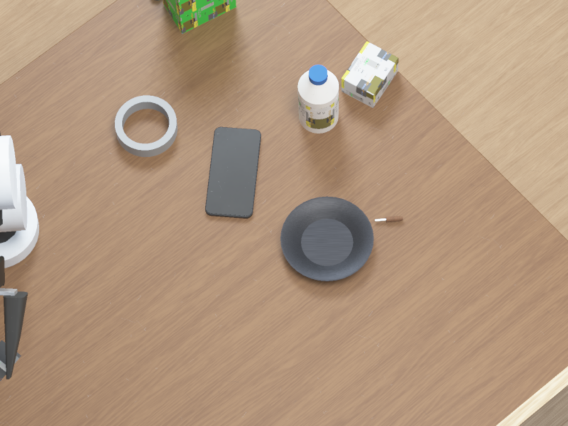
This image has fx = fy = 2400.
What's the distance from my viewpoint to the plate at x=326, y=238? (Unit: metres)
3.76
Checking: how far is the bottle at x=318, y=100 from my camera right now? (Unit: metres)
3.75
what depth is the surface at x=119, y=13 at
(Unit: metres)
3.95
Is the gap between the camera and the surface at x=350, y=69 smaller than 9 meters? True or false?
true
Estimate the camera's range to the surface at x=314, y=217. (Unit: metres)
3.77
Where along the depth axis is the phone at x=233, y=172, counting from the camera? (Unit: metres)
3.81
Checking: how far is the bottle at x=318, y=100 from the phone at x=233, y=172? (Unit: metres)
0.18
